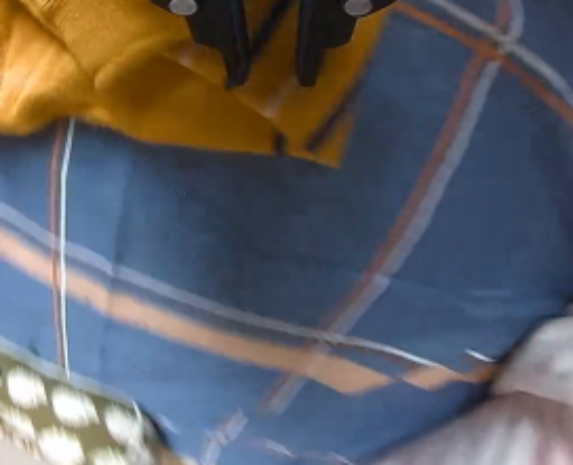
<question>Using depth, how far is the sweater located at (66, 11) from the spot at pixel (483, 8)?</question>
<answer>Around 171 mm</answer>
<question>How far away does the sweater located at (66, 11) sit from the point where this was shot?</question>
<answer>Around 96 mm</answer>
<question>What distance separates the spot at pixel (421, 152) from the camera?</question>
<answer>Around 155 mm</answer>
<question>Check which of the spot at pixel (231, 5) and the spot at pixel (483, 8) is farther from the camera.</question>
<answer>The spot at pixel (483, 8)</answer>
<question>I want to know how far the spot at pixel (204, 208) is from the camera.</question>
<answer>Around 176 mm</answer>
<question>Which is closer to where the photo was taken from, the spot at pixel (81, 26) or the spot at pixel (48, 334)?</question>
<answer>The spot at pixel (81, 26)</answer>
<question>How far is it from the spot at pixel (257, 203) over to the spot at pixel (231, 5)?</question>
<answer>Around 109 mm</answer>
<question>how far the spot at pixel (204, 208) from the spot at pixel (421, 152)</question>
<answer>Around 110 mm</answer>
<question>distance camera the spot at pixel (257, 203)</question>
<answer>Around 173 mm</answer>
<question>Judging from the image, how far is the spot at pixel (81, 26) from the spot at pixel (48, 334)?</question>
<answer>Around 267 mm</answer>
